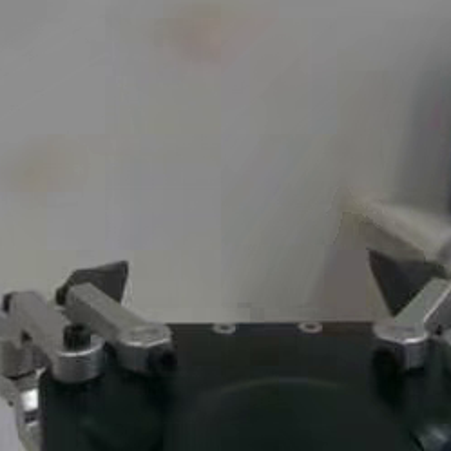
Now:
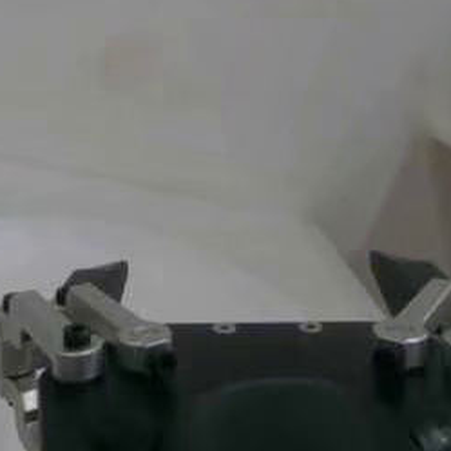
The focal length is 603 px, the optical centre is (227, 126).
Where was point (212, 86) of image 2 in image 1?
[123, 181]
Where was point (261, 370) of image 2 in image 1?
on the gripper
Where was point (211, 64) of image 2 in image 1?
[119, 159]
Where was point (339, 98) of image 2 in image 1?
[261, 182]
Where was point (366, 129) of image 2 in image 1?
[293, 211]
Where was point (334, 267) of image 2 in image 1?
hidden
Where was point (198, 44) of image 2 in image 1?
[103, 139]
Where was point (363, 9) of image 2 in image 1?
[276, 88]
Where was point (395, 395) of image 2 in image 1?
on the gripper
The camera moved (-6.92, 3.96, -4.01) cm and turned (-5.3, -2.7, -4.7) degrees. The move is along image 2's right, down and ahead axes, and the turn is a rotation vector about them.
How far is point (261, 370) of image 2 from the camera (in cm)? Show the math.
Same point in image 1: it moves with the camera, so can't triangulate
Estimated depth: about 14.5 cm
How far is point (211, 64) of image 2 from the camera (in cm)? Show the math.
Same point in image 1: (119, 159)
Lens distortion: small
Without the rotation = (119, 159) rotated by (5.3, 2.7, 4.7) degrees = (148, 95)
Disparity in x = 148 - 211 = -63 px
Pixels from centre = 148 - 227 = -79 px
Depth = (focal length * move right - pixels from centre * move ahead) / disparity = (603 * (-6.92) - (-79) * (-4.01)) / (-63) = (-4172.76 - 316.79) / (-63) = -4489.55 / (-63) = 71.3 cm
